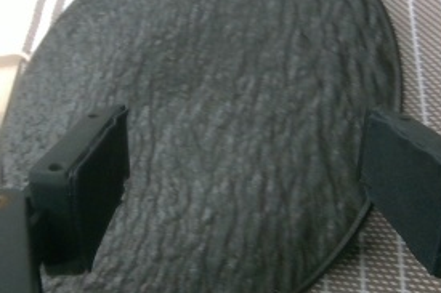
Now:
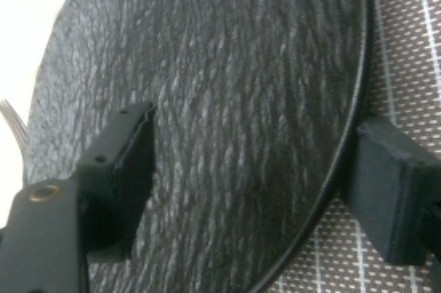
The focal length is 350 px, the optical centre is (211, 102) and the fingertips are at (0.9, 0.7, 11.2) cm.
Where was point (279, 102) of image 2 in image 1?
[311, 144]
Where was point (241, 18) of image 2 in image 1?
[274, 66]
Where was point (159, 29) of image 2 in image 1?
[182, 55]
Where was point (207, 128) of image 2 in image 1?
[233, 154]
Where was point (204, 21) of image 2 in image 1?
[234, 59]
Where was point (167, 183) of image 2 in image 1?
[184, 198]
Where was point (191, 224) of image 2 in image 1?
[215, 237]
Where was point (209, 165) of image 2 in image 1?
[233, 187]
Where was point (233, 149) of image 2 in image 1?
[261, 176]
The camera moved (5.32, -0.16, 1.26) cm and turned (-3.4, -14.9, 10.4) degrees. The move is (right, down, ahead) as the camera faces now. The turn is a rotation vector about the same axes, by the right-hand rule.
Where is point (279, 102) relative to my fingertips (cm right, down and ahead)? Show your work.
Match in image 1: (311, 144)
Lens distortion: small
With the camera's turn undone = (311, 144) rotated by (3.4, 14.9, -10.4) degrees = (424, 97)
Shift in x = 424 - 279 = 145 px
Pixels from centre = 424 - 211 = 213 px
Depth = (focal length × move right - pixels from centre × move ahead) / shift = (350 × 5.32 - 213 × 1.26) / 145 = (1862 - 268.38) / 145 = 1593.62 / 145 = 11.0 cm
Right of the camera = (x - centre x) × depth / focal length = (279 - 211) × 11.0 / 350 = 2.1 cm
Down from the camera = (y - centre y) × depth / focal length = (102 - 102) × 11.0 / 350 = 0.0 cm
Offset = (right, down, depth) - fingertips = (2.1, 0.0, 11.0) - (0.9, 0.7, 11.2) = (1.2, -0.7, -0.2) cm
Would closing now pinch that exact spot? yes
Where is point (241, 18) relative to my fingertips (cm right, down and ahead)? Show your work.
Match in image 1: (274, 66)
Lens distortion: small
With the camera's turn undone = (274, 66) rotated by (3.4, 14.9, -10.4) degrees = (365, 20)
Shift in x = 365 - 241 = 124 px
Pixels from centre = 365 - 211 = 154 px
Depth = (focal length × move right - pixels from centre × move ahead) / shift = (350 × 5.32 - 154 × 1.26) / 124 = (1862 - 194.04) / 124 = 1667.96 / 124 = 13.5 cm
Right of the camera = (x - centre x) × depth / focal length = (241 - 211) × 13.5 / 350 = 1.2 cm
Down from the camera = (y - centre y) × depth / focal length = (18 - 102) × 13.5 / 350 = -3.2 cm
Offset = (right, down, depth) - fingertips = (1.2, -3.2, 13.5) - (0.9, 0.7, 11.2) = (0.3, -3.9, 2.3) cm
Would closing now pinch that exact spot? no
